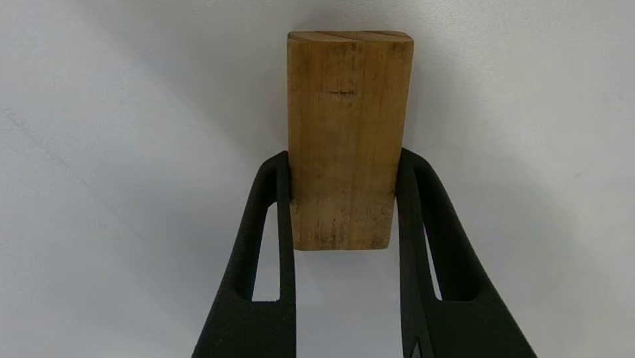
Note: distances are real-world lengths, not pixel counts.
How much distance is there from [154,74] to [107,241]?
7.4cm

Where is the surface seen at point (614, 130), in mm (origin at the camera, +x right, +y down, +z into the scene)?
(125, -21, 185)

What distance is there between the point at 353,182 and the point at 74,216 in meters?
0.12

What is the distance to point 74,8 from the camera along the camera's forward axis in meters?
0.14

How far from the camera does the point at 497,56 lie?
0.16 metres

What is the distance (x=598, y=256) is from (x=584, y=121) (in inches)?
3.04

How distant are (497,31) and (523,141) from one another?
48 millimetres

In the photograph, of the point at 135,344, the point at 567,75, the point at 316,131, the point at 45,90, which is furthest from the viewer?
the point at 135,344

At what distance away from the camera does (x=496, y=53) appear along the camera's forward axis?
16.3 centimetres

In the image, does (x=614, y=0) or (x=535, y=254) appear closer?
(x=614, y=0)

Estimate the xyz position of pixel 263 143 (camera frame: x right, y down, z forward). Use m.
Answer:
(-0.021, -0.014, 0.165)

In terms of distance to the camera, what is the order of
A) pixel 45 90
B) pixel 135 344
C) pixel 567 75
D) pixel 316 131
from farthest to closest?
1. pixel 135 344
2. pixel 567 75
3. pixel 45 90
4. pixel 316 131

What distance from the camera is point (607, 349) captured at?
248mm

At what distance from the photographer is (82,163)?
15.8 cm

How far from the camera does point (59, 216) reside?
0.544 ft

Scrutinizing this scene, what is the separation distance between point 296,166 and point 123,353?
0.477 feet

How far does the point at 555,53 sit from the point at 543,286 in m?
0.12

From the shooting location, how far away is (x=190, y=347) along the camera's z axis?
0.673 feet

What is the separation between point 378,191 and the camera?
0.13 metres

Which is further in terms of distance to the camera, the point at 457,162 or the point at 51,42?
the point at 457,162

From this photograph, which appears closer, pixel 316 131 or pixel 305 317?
pixel 316 131

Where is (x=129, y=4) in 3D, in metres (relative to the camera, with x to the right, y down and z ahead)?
(-0.062, -0.057, 0.137)

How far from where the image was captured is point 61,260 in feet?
0.57
